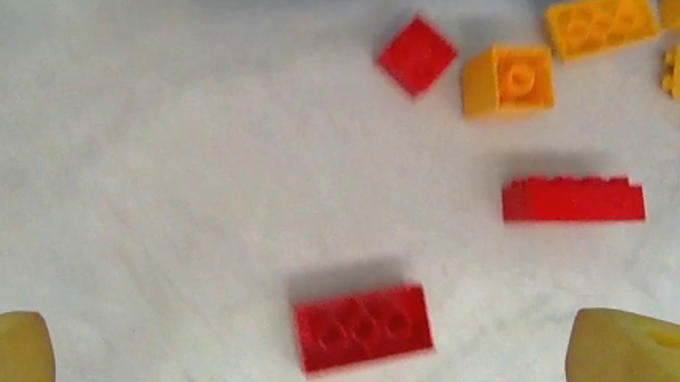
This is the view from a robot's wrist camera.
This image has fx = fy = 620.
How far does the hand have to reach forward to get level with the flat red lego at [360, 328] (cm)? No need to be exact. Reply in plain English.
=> Along where the gripper points, the separation between its tips and the flat red lego at [360, 328] is 15 cm.
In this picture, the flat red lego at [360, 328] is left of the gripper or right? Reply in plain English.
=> Relative to my fingers, the flat red lego at [360, 328] is on my right.
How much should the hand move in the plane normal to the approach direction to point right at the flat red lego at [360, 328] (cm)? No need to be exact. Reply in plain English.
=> To center the flat red lego at [360, 328] on the tool axis, the gripper moves 3 cm to the right and 15 cm down.
